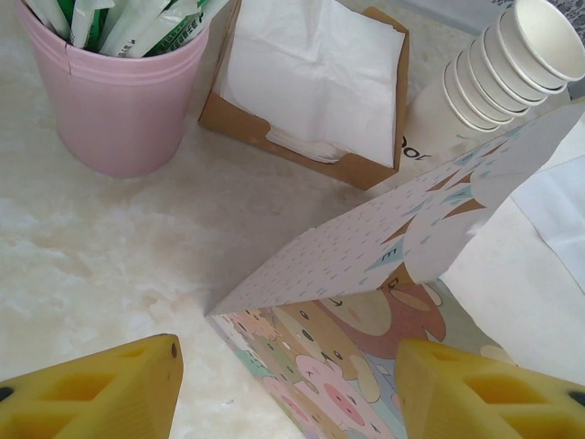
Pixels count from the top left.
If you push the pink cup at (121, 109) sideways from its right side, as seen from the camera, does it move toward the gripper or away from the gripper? away from the gripper
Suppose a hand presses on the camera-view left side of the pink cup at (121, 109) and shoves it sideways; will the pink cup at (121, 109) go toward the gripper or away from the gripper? toward the gripper
